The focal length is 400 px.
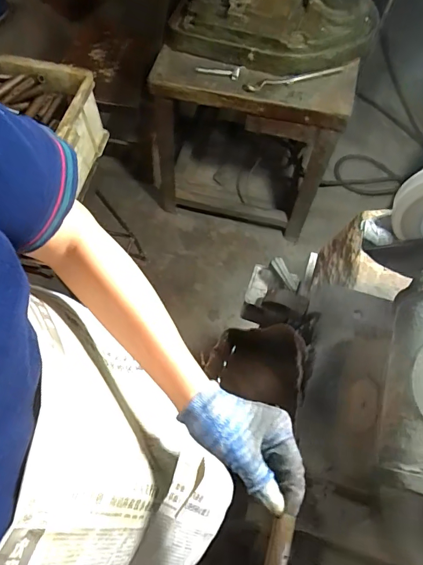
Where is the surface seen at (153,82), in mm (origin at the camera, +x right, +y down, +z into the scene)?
(-154, -528, 1024)

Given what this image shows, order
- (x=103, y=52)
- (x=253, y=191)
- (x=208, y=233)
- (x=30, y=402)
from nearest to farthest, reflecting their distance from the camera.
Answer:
(x=30, y=402) < (x=103, y=52) < (x=208, y=233) < (x=253, y=191)

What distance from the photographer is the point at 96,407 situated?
1.233ft

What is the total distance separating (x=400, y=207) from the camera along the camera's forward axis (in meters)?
0.495

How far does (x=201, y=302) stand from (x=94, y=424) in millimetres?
1039

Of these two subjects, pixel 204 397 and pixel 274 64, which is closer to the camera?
pixel 204 397

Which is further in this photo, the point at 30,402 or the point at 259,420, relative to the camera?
the point at 259,420

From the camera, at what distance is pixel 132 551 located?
15.71 inches

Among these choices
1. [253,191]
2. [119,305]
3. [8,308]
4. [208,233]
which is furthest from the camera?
[253,191]

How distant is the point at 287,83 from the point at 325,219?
2.383 ft

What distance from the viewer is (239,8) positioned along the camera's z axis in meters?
1.011

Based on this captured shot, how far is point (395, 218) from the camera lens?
51.2 cm

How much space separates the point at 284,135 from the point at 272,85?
0.154m

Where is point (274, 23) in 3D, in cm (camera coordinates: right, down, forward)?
(16.1, -67.3, 102.7)

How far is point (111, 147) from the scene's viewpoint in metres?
1.602

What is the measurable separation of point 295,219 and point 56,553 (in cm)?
134.4

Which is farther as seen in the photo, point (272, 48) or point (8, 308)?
point (272, 48)

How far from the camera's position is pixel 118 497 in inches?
13.83

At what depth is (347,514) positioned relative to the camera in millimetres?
544

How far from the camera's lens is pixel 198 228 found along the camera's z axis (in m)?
1.608

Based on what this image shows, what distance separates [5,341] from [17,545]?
0.130 meters

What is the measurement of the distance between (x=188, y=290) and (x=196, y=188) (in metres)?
0.499

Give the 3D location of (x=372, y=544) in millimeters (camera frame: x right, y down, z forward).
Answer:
(187, 307, 517)
